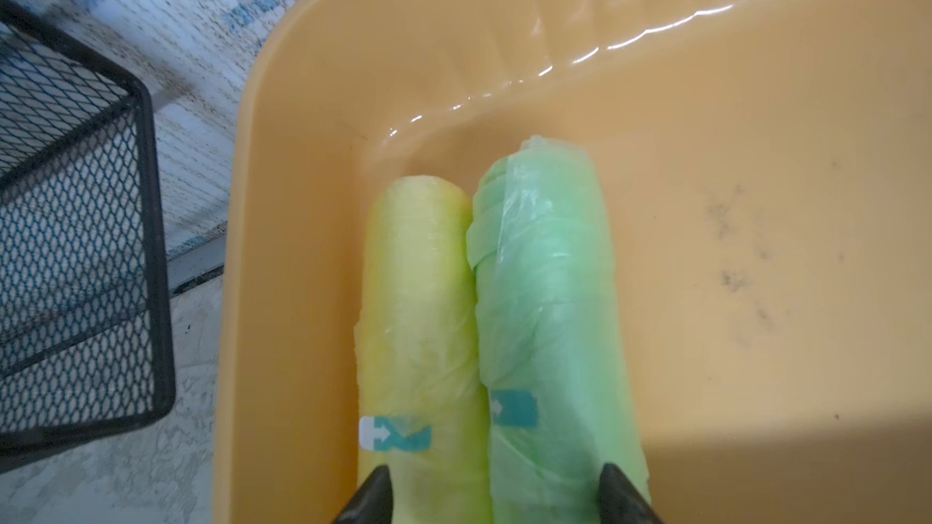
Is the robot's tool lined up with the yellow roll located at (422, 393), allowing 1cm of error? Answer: no
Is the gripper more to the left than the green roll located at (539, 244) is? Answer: yes
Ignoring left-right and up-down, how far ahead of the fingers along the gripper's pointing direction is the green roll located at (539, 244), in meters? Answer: around 0.027m
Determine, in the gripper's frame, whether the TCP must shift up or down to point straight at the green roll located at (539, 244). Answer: up
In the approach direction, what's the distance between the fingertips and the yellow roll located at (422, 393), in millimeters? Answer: around 13mm
